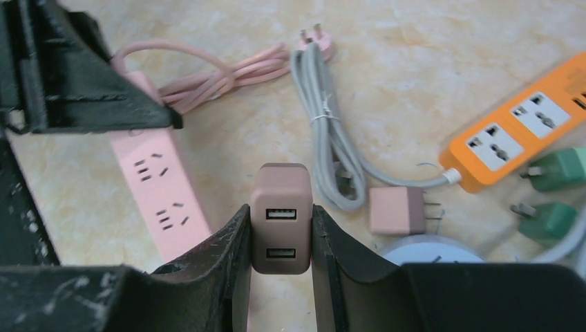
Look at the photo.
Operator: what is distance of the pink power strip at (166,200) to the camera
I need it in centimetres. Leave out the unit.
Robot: 23.3
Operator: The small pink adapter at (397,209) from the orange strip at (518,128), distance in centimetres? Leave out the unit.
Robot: 12.6
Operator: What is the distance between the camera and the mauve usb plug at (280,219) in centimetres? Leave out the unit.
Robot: 12.4
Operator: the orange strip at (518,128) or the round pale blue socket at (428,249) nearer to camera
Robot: round pale blue socket
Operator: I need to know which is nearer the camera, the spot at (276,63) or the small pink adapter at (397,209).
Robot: small pink adapter at (397,209)
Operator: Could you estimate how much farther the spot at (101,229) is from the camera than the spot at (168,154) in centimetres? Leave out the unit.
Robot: 9.3
